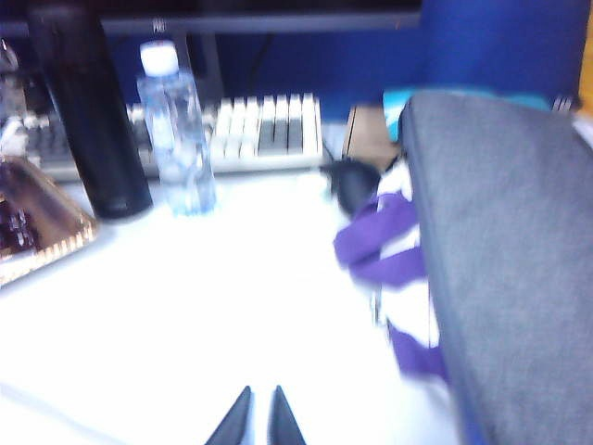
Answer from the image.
Depth to the thermos, please. Not visible? Then just say N/A.
About 41.2 cm
Compared with point [421, 260], is the bottle at [177, 139] farther from the camera? Not visible? Then just say N/A.
Yep
Where along the depth axis is point [355, 19], counting from the camera?
About 49.9 cm
